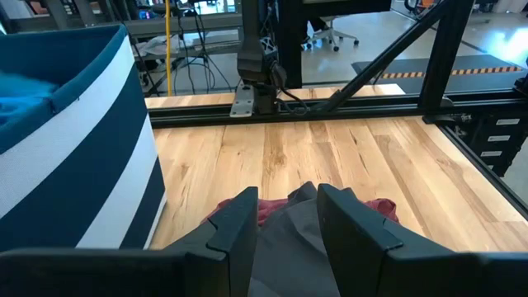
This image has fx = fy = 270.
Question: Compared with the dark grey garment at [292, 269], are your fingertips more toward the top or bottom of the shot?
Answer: top

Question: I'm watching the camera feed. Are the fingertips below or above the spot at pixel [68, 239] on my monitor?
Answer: above

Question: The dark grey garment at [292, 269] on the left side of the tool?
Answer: no

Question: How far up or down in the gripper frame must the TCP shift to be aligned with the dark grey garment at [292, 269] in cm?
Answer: down by 13.7 cm

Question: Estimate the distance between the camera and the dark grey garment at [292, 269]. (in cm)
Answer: 25.3 cm

